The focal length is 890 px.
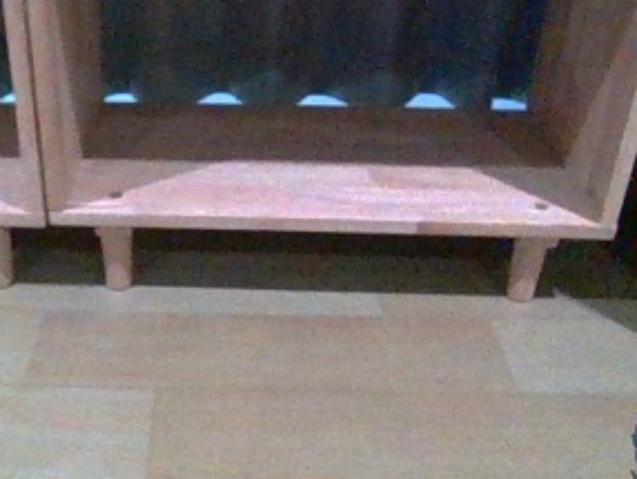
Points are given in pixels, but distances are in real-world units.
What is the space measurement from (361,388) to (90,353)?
0.938 feet

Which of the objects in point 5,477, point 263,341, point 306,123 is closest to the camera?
point 5,477

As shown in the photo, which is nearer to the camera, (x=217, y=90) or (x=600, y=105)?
(x=600, y=105)

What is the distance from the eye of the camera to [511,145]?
113.2 centimetres

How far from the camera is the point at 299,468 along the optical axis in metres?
0.820

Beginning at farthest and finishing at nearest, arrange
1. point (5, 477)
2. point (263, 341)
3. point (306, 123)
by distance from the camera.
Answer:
point (306, 123), point (263, 341), point (5, 477)

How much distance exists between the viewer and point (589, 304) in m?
1.061

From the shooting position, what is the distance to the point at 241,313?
1002mm

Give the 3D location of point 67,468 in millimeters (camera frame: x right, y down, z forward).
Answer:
(-229, 211, 791)

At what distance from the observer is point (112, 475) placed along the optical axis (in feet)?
2.590

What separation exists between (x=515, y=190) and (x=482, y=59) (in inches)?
8.51

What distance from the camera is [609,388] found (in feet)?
3.110

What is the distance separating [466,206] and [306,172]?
0.622 ft

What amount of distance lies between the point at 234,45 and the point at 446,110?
0.291 meters

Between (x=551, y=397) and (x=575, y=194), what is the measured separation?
0.247 m

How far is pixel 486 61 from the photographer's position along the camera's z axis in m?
1.172

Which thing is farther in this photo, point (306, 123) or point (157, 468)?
point (306, 123)

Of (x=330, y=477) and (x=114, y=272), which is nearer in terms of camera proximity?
(x=330, y=477)

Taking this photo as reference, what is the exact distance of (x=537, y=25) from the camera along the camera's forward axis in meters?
1.150

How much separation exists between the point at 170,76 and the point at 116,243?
28.7cm

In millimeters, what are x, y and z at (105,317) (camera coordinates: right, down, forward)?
(-238, 88, 973)

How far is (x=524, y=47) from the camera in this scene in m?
1.165

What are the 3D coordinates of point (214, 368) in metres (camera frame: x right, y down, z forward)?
(-0.109, 0.135, 0.921)
